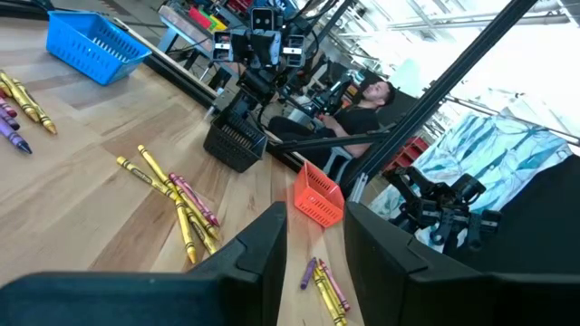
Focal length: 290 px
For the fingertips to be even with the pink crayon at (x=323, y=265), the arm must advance 30.1 centimeters.
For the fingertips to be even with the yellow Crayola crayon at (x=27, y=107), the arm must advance 22.5 centimeters.
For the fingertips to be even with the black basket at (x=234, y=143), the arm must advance 41.2 centimeters.
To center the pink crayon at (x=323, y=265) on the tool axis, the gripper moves 3.9 centimeters right and 26.5 centimeters down.
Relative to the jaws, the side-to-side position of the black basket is 11.6 centimeters left.
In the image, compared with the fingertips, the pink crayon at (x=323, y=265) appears lower.
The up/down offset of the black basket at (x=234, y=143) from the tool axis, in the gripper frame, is 8.8 centimeters down.
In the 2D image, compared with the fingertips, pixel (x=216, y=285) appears lower.
